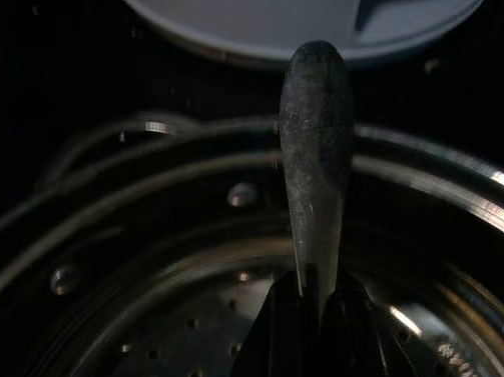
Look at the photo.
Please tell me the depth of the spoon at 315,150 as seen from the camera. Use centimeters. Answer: 10.3
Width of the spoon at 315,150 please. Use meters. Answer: 0.017
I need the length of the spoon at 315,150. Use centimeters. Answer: 6.9
